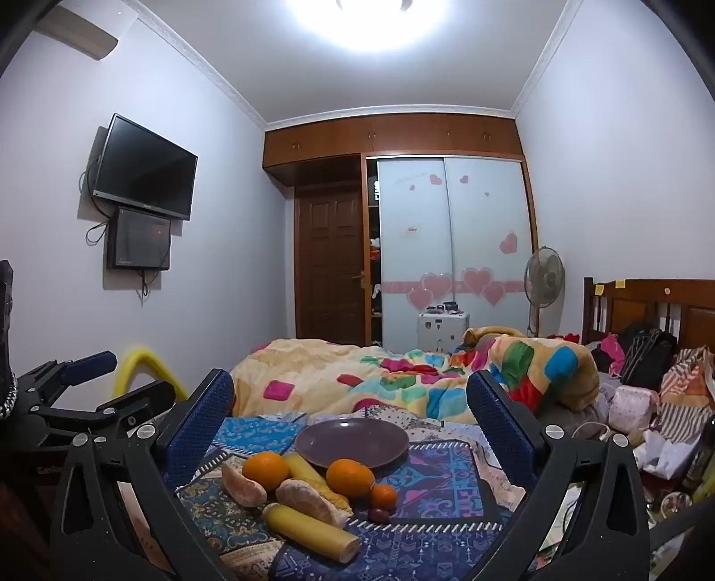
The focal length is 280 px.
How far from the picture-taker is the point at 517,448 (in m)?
0.07

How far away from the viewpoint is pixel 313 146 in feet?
7.74

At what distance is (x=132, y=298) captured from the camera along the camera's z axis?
1098 millimetres

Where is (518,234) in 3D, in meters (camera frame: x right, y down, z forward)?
(1.473, -0.537, 2.036)

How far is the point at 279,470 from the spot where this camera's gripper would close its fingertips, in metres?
0.28

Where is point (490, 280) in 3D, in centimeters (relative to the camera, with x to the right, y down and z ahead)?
(118.5, -13.2, 210.4)

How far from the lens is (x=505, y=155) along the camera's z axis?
78.63 inches

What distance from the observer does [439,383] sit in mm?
793

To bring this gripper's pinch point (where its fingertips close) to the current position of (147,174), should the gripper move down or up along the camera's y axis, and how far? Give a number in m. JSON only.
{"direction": "up", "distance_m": 0.668}

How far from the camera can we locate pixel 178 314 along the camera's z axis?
1446 millimetres

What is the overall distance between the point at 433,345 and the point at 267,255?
178.4 cm

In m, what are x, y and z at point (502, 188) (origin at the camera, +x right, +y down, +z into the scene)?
(1.358, -0.957, 2.050)

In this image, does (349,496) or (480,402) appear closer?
(480,402)

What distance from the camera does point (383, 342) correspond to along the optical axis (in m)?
2.32

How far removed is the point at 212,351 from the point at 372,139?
223.0cm

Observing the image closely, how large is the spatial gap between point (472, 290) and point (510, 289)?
35.1cm

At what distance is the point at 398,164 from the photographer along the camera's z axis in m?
2.26

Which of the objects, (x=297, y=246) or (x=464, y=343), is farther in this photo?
(x=297, y=246)

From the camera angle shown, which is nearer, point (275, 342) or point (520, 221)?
point (275, 342)

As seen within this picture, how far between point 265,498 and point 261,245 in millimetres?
2524

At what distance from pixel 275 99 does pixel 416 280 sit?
2078mm

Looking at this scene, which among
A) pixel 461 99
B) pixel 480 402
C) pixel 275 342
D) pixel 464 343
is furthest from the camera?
pixel 461 99

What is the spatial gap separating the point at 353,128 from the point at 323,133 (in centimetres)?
29.9

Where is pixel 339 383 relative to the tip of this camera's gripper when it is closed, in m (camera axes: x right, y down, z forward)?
(-0.031, 0.234, 0.703)

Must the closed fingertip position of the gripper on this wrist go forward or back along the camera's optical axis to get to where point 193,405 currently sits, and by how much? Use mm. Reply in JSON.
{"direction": "back", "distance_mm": 41}

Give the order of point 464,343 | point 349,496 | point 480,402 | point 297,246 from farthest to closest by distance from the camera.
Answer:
point 297,246
point 464,343
point 349,496
point 480,402

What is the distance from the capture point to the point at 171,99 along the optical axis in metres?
1.14
